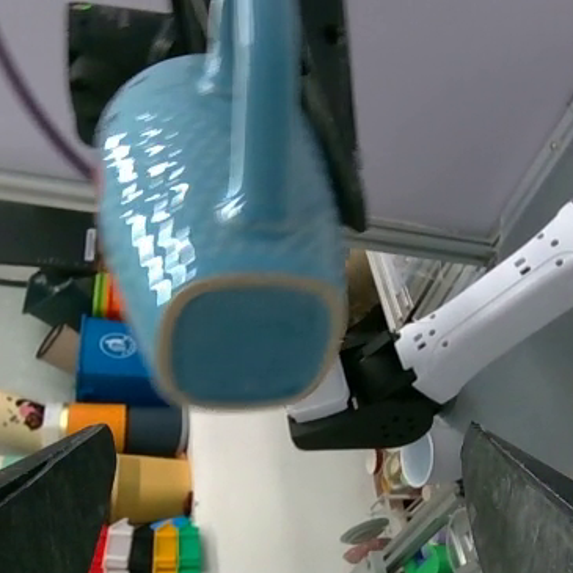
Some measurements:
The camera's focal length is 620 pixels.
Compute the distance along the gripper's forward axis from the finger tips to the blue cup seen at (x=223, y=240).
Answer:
Roughly 0.04 m.
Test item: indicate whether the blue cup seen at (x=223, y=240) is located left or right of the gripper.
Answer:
The answer is left.
